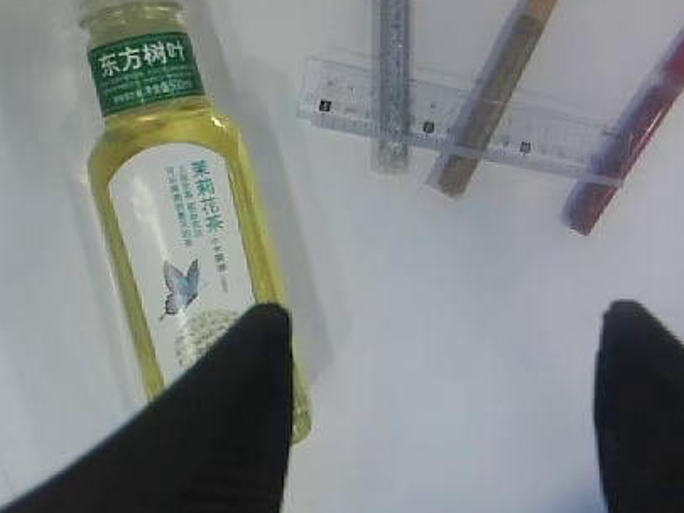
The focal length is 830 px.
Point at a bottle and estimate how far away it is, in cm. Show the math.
Location: (178, 198)
Endpoints: (94, 191), (247, 150)
Apparent size = √((247 − 94)² + (191 − 150)²) = 158 px
Real size ≈ 6.0 cm
Depth = focal length × real size ÷ apparent size = 830 × 6.0 ÷ 158 = 31.5 cm
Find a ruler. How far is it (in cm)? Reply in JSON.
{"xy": [537, 139], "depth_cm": 41.6}
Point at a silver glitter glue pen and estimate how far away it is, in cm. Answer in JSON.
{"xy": [394, 37], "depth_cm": 39.7}
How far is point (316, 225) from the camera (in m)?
0.395
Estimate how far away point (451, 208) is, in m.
0.412
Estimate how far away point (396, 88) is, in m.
0.395
